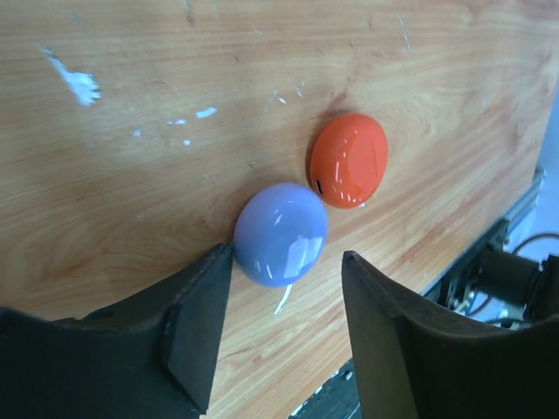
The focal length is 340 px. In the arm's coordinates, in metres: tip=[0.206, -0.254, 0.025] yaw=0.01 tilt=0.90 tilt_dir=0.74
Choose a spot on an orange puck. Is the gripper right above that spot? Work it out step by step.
Orange puck: at (350, 150)
Going straight down, the gripper lands at: (283, 254)
Gap right in the picture ≈ 0.039 m
Gap up in the picture ≈ 0.043 m
Picture right, in the arm's axes = (cos(yaw), sin(yaw)) = (cos(0.01), sin(0.01)) = (1.000, 0.010)
Picture up, in the arm's axes = (-sin(yaw), cos(yaw)) = (-0.010, 1.000)
Move = gap right × picture right + gap up × picture up = 0.039 × (1.000, 0.010) + 0.043 × (-0.010, 1.000) = (0.039, 0.043) m
Target = tip + move = (0.206, -0.254) + (0.039, 0.043) = (0.245, -0.211) m
Distance to move = √(0.039² + 0.043²) = 0.058 m
Lined up (within 0.02 m)? 0.058 ≥ 0.02, so no
